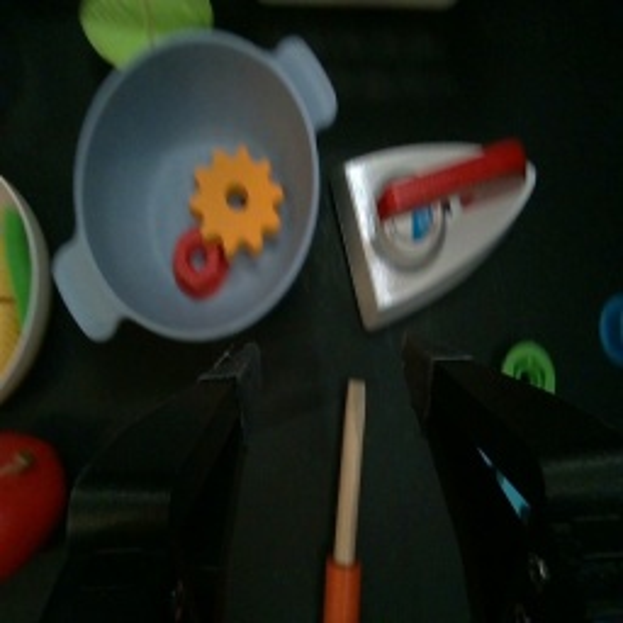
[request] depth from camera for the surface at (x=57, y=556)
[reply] 22.2 cm, roughly.
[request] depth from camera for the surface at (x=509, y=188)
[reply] 25.1 cm, roughly.
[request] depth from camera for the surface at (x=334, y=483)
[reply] 24.1 cm, roughly.
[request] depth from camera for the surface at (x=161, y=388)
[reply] 23.8 cm, roughly.
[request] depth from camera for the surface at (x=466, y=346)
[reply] 25.8 cm, roughly.
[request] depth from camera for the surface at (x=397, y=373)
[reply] 25.2 cm, roughly.
